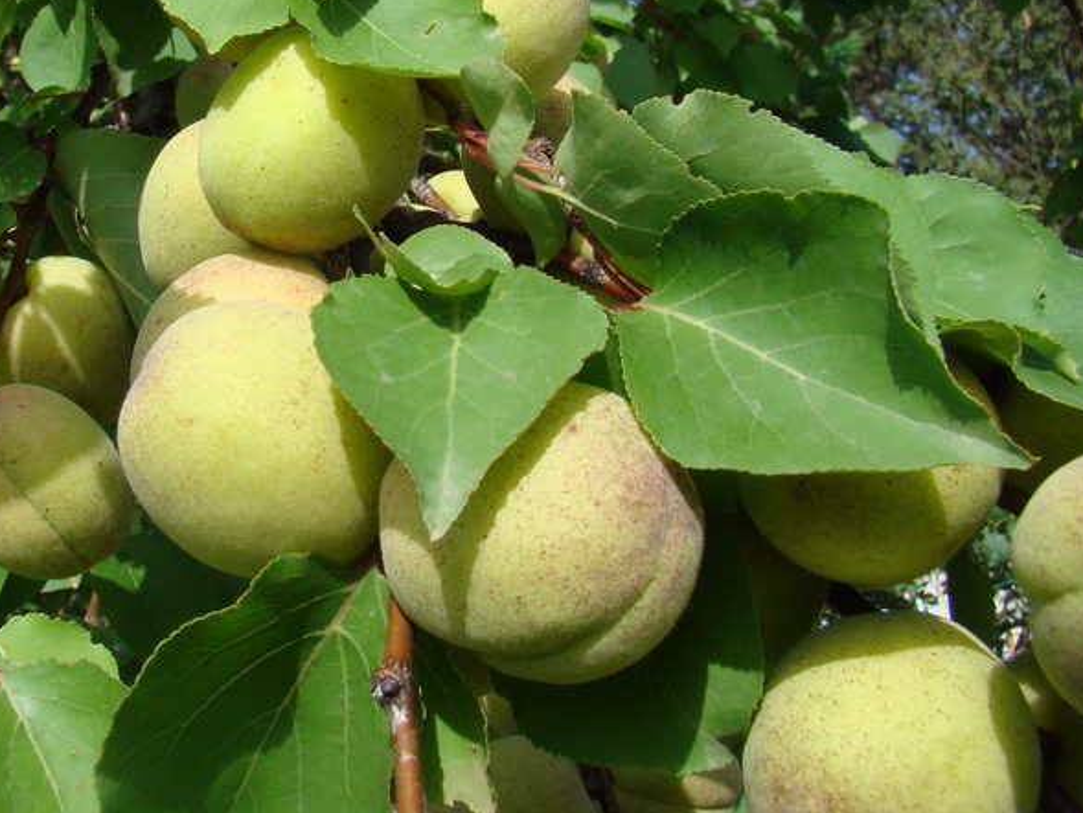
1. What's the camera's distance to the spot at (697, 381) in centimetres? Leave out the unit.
25.4
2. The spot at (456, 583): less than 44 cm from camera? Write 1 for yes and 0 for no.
1
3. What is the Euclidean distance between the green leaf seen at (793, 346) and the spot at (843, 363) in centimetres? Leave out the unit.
0.8
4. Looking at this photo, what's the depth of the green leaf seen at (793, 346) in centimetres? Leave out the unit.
25.1
